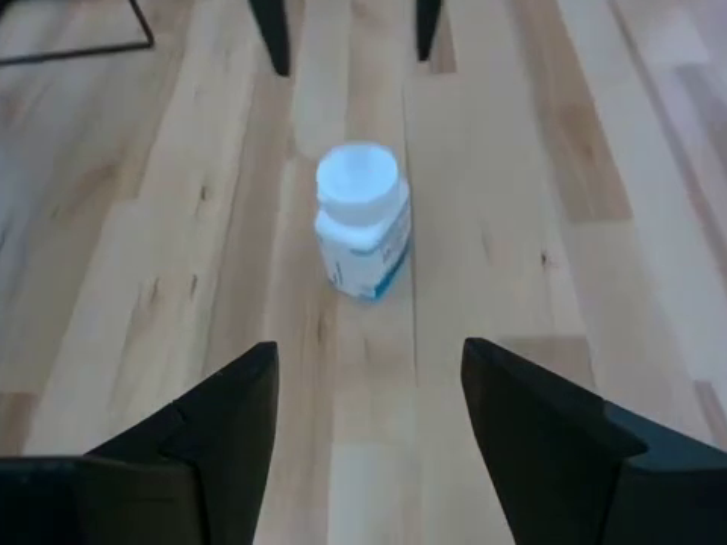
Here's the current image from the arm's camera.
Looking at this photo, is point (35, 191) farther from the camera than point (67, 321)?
yes

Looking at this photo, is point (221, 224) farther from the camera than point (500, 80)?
no

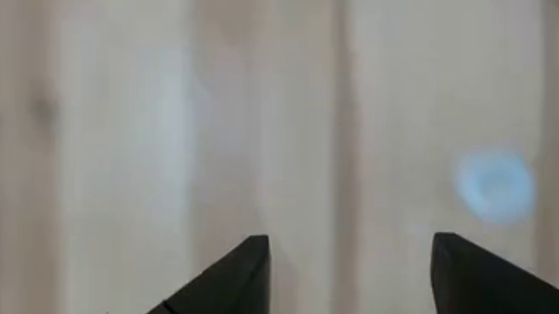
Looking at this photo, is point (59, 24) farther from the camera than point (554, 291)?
yes

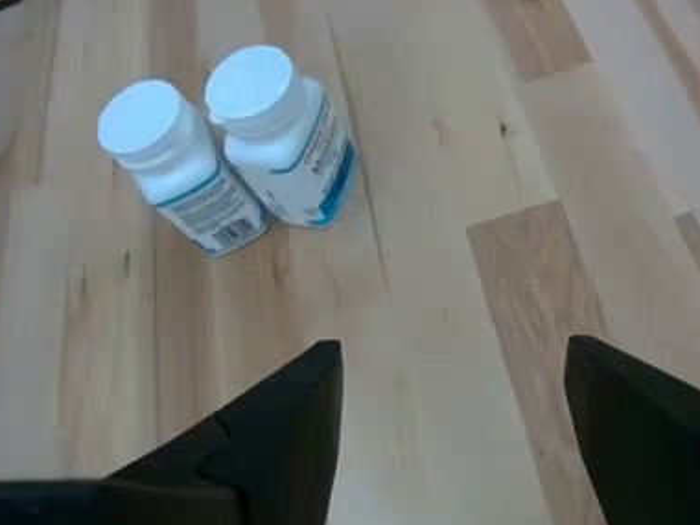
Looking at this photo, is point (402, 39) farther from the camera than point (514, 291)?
yes

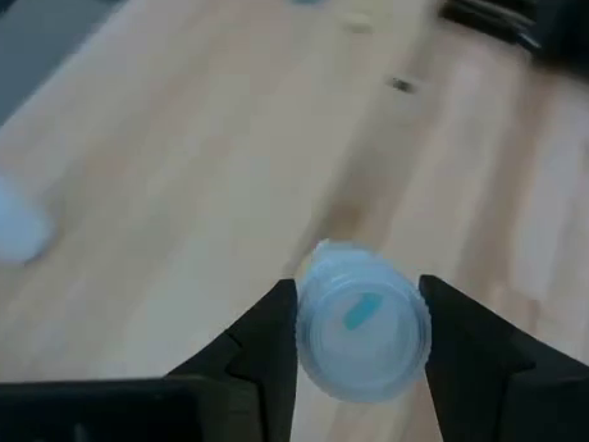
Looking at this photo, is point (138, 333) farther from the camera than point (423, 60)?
no

